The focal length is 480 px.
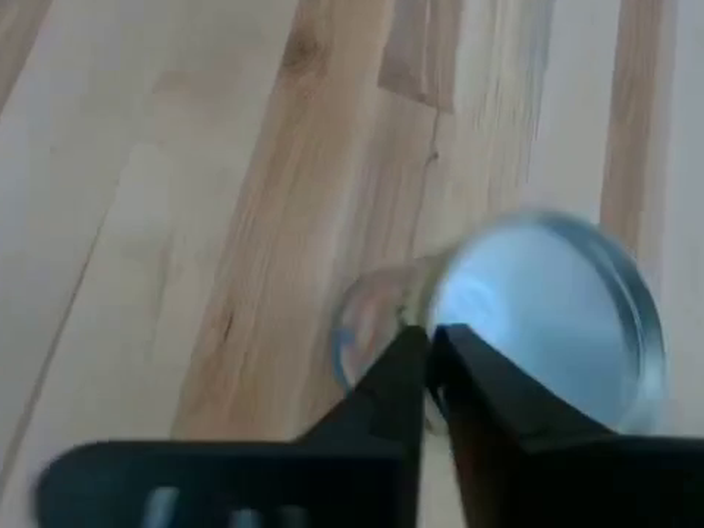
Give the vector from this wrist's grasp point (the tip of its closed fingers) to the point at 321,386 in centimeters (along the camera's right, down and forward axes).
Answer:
(-2.9, 2.6, 7.2)

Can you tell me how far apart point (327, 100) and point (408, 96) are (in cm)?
3.7

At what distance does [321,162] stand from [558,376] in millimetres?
121

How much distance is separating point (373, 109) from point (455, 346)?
0.142 m

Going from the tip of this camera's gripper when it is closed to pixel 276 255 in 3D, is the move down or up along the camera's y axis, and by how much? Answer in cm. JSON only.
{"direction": "up", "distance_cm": 2.2}

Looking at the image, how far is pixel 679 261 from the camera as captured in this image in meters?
0.230

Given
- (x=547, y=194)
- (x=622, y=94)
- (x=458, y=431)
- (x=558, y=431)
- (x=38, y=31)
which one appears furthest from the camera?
(x=622, y=94)

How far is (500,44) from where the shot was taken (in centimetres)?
22.7

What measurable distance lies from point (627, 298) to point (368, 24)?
158mm

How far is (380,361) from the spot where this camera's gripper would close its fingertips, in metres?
0.026

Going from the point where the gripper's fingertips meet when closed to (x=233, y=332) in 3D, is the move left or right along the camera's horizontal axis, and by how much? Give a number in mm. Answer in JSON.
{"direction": "left", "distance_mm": 60}

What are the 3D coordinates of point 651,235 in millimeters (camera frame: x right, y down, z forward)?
(150, -14, 229)

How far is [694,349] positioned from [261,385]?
0.205 meters

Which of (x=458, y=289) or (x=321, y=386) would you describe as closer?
(x=458, y=289)

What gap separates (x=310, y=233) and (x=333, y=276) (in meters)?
0.019

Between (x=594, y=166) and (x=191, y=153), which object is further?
(x=594, y=166)

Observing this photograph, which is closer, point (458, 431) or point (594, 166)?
point (458, 431)

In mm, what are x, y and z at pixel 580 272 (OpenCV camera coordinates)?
(65, 2, 131)

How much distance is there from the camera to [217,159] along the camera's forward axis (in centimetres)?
18.7

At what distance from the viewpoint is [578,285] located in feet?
0.430

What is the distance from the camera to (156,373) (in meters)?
0.169

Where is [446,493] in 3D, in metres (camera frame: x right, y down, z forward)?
(0.037, 0.089, 0.183)

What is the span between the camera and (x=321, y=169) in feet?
0.642

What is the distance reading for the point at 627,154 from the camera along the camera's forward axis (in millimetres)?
234

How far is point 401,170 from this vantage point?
20.4cm

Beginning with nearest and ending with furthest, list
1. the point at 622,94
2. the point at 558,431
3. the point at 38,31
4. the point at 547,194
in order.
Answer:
the point at 558,431, the point at 38,31, the point at 547,194, the point at 622,94

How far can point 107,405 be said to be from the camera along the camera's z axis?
164 mm
